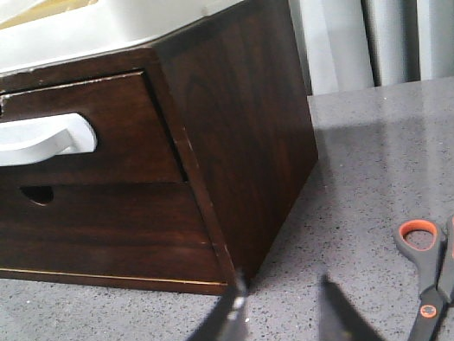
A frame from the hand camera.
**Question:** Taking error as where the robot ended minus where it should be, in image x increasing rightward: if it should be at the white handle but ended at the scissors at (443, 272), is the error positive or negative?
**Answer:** positive

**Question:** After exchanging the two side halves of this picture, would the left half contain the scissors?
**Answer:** yes

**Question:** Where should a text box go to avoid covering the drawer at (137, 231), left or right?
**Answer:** right

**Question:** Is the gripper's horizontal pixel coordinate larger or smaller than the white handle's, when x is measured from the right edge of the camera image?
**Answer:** smaller

